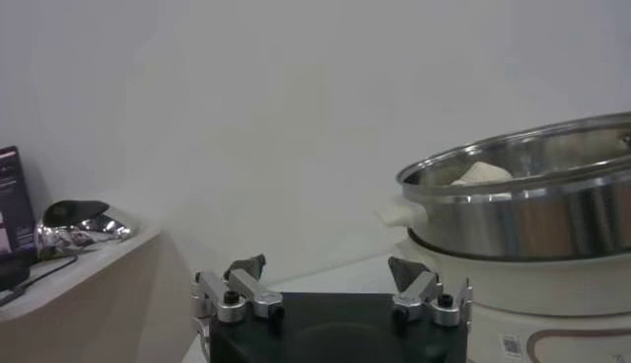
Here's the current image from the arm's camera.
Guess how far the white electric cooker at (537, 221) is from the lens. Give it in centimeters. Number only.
26.8

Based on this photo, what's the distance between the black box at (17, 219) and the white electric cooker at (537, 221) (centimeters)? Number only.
93.7

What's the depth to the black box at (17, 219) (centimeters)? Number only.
69.5

